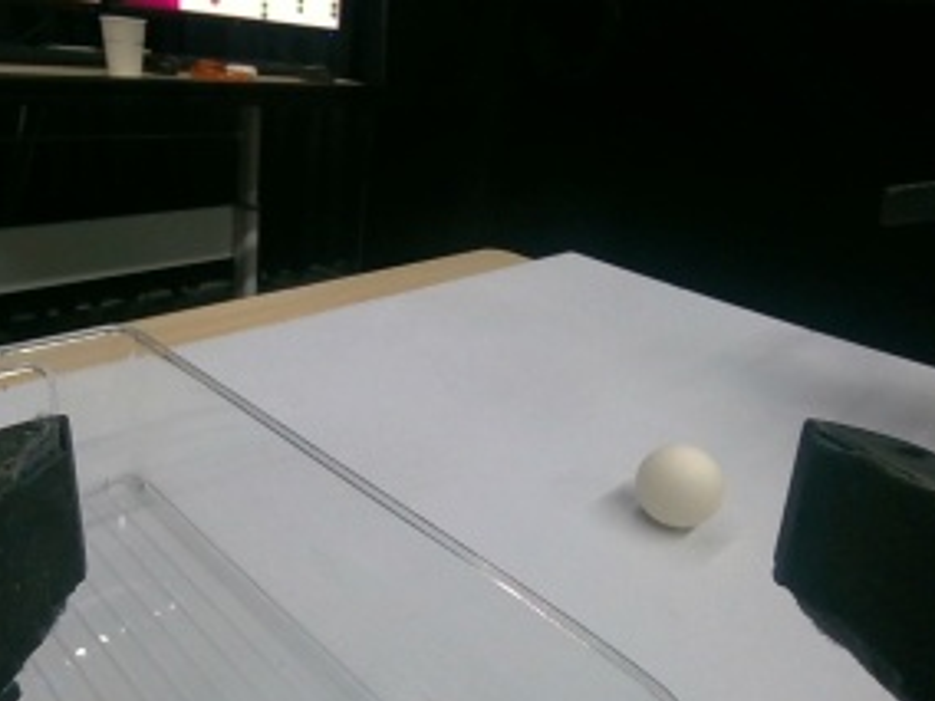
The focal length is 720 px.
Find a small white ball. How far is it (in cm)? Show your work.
Location: (676, 485)
Endpoints: (678, 445), (678, 531)
Size in the image = 531 − 445 = 86 px
Actual size ≈ 4.1 cm
Depth = focal length × actual size / size in the image = 720 × 4.1 / 86 = 34.3 cm
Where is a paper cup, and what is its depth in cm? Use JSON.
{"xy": [126, 44], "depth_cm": 135.6}
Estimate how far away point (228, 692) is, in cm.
24.1
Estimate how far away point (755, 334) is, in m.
0.619
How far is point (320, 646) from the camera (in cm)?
26.4
